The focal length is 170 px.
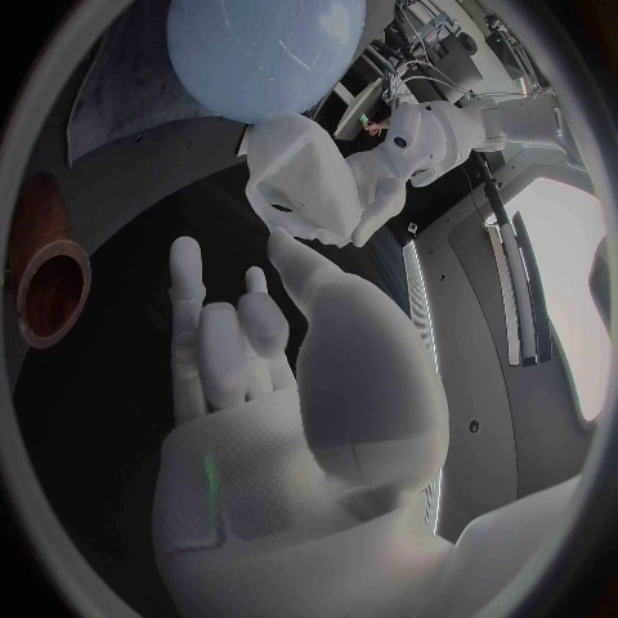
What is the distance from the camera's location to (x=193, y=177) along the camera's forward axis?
0.901 feet

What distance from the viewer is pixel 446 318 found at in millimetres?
1348

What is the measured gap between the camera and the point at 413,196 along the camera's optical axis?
2.211 meters

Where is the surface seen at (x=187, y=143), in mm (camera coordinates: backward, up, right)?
(-204, 226, -200)

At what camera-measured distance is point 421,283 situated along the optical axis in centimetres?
186.2

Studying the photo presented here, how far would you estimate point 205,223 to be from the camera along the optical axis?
1.841ft

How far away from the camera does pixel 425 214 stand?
7.356 ft

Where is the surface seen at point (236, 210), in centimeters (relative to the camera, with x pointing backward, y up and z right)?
(-67.6, 34.1, -29.5)

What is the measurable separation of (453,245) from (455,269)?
382 millimetres

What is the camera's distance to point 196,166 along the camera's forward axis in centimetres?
26.1

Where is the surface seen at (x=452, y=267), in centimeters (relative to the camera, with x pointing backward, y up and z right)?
(-154.3, 38.0, 170.0)

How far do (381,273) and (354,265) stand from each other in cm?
46.8

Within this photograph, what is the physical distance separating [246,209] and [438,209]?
291.4cm

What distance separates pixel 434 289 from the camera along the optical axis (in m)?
1.653

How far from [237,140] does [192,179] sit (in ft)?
0.415

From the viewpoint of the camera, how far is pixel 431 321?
1483 mm

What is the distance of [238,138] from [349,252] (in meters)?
0.999
